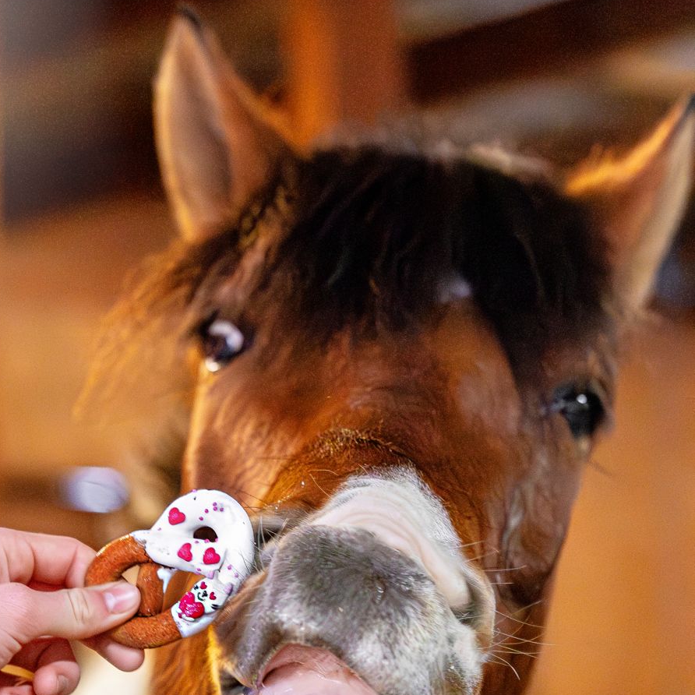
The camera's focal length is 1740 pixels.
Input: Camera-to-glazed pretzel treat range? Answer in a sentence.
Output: The camera sees the glazed pretzel treat at a depth of 28.2 in.
